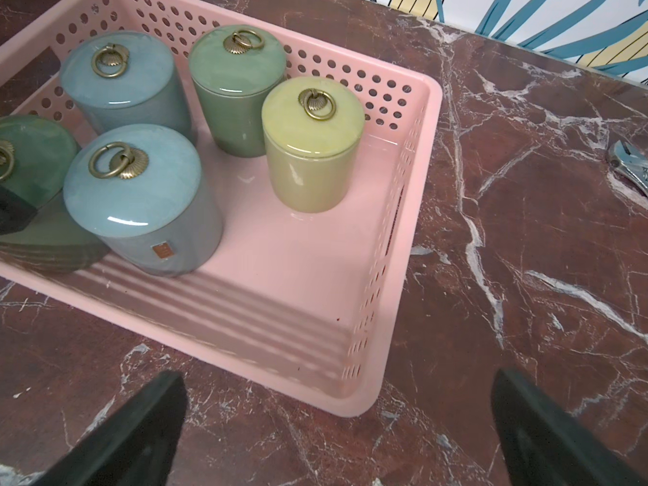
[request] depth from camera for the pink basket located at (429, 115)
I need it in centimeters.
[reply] about 27.1 cm
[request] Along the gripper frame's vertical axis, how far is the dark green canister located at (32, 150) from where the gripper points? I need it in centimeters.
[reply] up: 2.3 cm
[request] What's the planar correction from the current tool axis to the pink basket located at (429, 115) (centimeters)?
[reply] right: 7.4 cm, up: 2.6 cm
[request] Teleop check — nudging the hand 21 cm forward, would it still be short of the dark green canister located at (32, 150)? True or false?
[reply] false
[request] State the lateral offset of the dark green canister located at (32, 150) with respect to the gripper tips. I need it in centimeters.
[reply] left: 19.3 cm
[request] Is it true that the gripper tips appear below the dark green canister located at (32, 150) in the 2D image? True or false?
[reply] true
